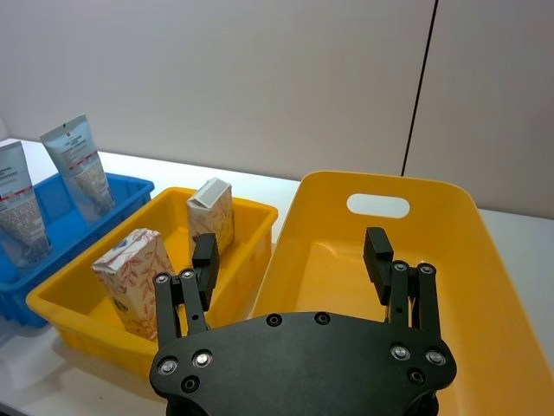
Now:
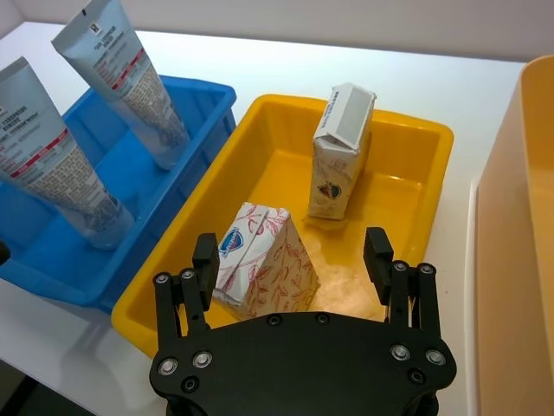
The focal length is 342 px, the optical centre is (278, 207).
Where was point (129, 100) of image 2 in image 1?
[79, 178]
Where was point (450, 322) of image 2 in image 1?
hidden
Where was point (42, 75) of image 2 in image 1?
hidden
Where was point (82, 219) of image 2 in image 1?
[20, 251]
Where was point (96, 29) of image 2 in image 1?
[69, 135]
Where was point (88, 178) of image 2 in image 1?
[36, 220]
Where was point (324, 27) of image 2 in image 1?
[230, 158]
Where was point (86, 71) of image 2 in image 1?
[55, 155]
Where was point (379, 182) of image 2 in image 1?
[243, 247]
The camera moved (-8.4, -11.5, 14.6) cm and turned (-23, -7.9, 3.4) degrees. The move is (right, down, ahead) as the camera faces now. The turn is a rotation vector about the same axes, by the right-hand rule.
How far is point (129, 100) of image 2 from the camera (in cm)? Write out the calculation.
Same point in image 1: (79, 178)
Lens distortion: small
Without the rotation = (79, 178) rotated by (23, 7.9, -3.4) degrees = (114, 46)
Parallax in y = 46 - 100 = -54 px
Pixels from centre = 46 - 207 = -161 px
Depth = (focal length * move down - pixels from centre * move ahead) / parallax = (342 * (-11.5) - (-161) * 14.6) / (-54) = (-3933 - (-2350.6)) / (-54) = -1582.4 / (-54) = 29.3 cm
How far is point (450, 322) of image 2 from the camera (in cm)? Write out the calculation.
Same point in image 1: hidden, so can't triangulate
Estimated depth ~ 26.4 cm
